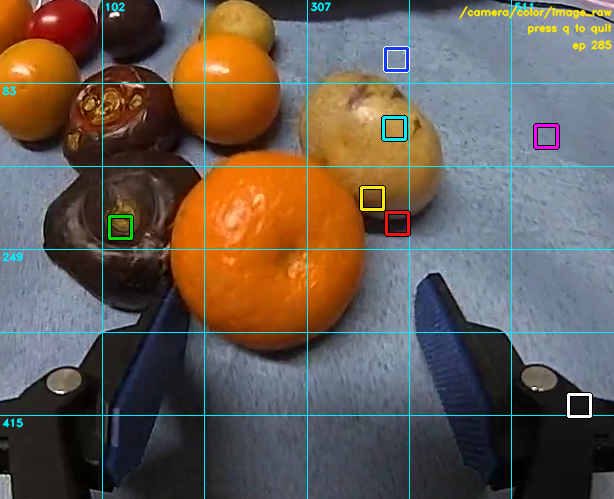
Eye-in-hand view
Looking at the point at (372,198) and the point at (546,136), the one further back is the point at (546,136).
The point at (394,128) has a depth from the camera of 0.110 m.
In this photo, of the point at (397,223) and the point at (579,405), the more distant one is the point at (397,223).
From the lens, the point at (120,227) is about 0.121 m away.
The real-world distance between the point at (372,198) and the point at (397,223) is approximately 0.024 m.
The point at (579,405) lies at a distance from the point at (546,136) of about 0.110 m.
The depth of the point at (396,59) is 0.170 m.
